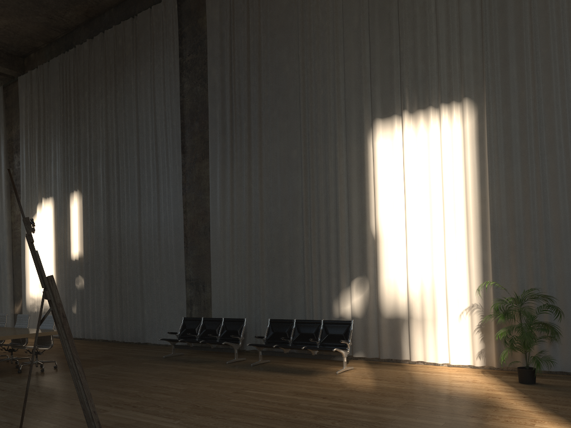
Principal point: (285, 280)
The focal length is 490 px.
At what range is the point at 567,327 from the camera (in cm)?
720

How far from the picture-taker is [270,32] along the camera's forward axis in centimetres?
1030

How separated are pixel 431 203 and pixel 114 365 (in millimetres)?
6636

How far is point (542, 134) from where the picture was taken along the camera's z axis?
7.40m

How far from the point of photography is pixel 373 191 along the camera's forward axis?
9.04m

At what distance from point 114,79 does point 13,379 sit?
28.8ft

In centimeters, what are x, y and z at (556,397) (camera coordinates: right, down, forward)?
(330, 143, 598)

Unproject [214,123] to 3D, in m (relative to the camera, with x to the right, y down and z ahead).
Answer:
(-1.62, -3.60, 11.26)

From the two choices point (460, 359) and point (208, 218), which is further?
point (208, 218)

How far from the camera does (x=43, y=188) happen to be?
50.6ft

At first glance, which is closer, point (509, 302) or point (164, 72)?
point (509, 302)

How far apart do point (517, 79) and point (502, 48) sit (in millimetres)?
584

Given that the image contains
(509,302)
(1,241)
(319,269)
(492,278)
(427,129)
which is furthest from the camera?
(1,241)

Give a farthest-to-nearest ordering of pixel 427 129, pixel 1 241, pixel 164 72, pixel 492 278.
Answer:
1. pixel 1 241
2. pixel 164 72
3. pixel 427 129
4. pixel 492 278

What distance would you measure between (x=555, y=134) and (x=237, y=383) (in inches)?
237

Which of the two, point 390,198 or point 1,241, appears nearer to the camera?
point 390,198

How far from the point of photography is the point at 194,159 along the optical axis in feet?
38.9

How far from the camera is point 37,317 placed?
51.8ft

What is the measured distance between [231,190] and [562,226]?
6569 mm

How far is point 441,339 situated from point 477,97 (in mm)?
4001

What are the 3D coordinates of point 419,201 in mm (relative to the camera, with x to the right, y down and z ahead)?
(2323, -1365, 8489)

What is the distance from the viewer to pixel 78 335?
568 inches

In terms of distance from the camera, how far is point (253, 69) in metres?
10.6
